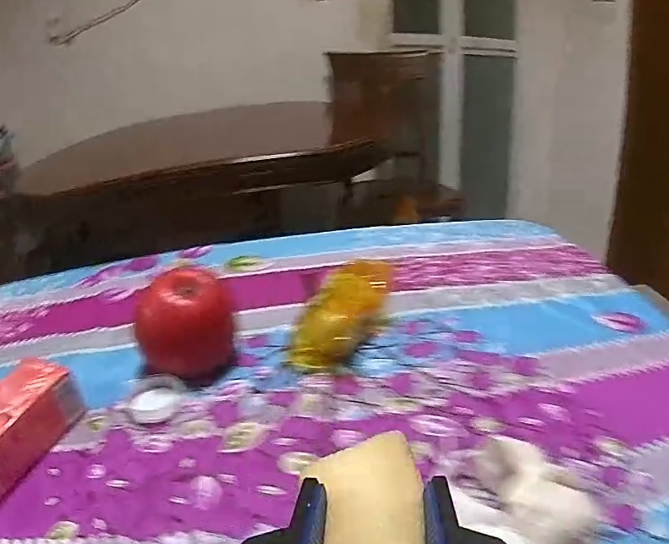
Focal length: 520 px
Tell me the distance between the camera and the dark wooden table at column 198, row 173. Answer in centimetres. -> 100.3 cm
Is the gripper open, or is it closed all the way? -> The gripper is open, with its two fingers apart on either side of a pale yellow piece.
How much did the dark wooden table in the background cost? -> Can't tell from the photo.
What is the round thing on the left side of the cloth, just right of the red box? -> It looks like a shiny red apple.
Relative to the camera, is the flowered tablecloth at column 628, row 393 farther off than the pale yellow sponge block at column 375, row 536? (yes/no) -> Yes
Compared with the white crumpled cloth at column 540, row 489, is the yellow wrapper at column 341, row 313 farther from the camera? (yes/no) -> Yes
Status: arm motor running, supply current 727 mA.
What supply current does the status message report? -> The status message reports a supply current of 727 mA.
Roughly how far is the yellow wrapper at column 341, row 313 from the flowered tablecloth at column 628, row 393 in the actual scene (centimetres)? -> 21.0 cm
